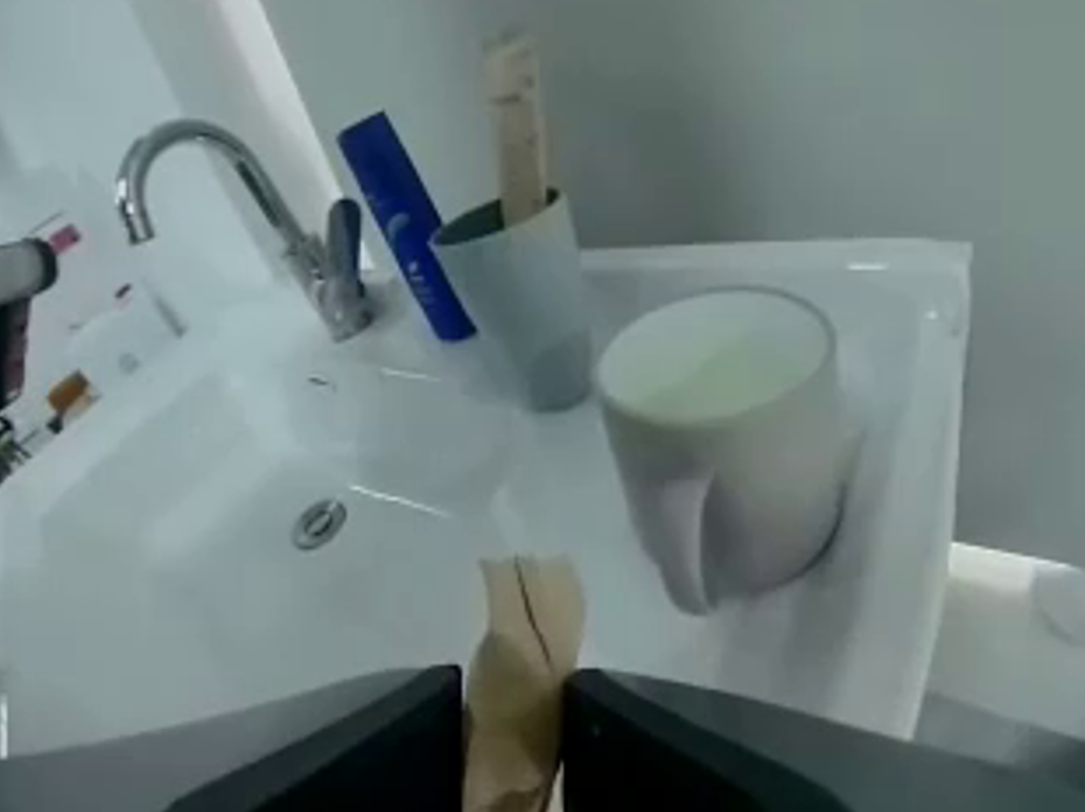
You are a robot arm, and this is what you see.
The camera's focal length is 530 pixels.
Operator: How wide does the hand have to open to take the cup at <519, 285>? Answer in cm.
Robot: Approximately 6.5cm.
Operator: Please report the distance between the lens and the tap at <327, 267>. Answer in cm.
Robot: Approximately 47.5cm.
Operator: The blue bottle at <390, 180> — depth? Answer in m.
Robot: Approximately 0.355m.
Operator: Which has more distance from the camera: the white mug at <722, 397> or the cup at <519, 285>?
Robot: The cup.
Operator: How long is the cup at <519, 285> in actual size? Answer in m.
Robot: Approximately 0.131m.
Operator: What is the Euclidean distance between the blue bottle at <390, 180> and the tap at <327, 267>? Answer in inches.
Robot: Approximately 6.0in.
